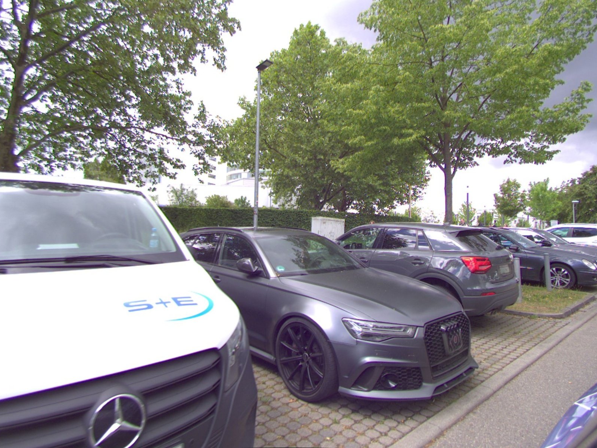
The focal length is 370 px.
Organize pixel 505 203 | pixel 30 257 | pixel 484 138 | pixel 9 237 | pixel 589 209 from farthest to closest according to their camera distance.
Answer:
pixel 589 209, pixel 505 203, pixel 484 138, pixel 9 237, pixel 30 257

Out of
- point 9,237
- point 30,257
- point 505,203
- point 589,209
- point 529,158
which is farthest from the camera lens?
point 589,209

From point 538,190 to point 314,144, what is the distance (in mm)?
28255

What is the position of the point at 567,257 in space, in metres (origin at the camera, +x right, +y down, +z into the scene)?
(6.31, 0.76, 8.88)

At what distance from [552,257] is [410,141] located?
14.3ft

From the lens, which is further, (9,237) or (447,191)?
(447,191)

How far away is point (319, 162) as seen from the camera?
21.2 meters

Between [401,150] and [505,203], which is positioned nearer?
[401,150]

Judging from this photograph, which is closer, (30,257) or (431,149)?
(30,257)

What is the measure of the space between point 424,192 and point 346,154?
26.4 metres

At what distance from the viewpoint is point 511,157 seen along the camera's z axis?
911 cm

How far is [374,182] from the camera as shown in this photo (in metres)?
20.5

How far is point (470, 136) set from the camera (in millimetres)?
9555

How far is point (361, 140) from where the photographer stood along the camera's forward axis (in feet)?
27.0

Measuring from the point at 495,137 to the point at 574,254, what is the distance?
3.23 m

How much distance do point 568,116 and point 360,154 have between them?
155 inches

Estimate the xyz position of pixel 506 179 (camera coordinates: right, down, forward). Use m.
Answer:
(16.77, -3.48, 30.29)

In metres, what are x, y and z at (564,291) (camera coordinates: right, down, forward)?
(5.39, 1.31, 7.68)

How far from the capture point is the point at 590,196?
155 feet

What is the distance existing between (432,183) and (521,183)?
689cm

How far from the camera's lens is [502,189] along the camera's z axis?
3046 centimetres

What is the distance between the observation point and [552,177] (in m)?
37.2

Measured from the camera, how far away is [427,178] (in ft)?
112
